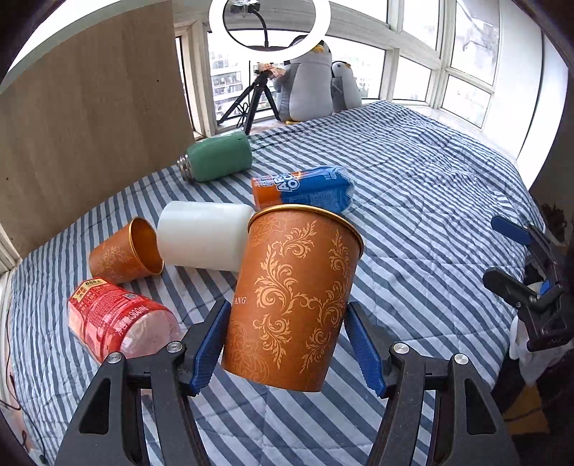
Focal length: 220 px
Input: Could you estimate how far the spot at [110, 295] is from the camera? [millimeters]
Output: 136 mm.
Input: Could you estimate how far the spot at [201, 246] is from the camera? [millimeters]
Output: 198 mm.
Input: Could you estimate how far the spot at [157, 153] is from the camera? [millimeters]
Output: 387 mm.
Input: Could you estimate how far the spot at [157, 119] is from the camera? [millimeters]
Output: 345 mm.
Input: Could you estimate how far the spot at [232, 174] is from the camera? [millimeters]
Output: 374 mm.
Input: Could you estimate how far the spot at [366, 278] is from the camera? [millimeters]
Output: 235 mm.
